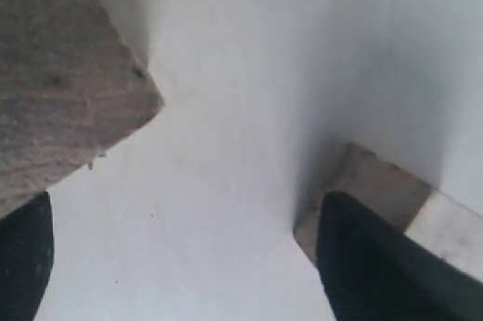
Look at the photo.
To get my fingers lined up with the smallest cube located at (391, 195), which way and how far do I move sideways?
Right by 58 mm

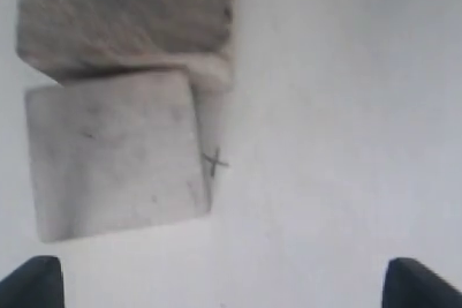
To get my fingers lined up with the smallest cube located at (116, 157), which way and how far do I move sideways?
Left by 24 mm

